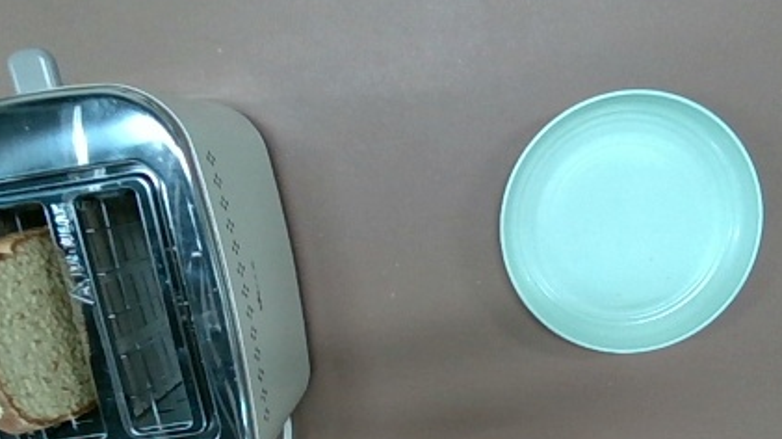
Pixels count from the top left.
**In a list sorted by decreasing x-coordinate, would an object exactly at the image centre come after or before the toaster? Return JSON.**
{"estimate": "before"}

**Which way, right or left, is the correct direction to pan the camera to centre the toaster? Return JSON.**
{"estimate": "left"}

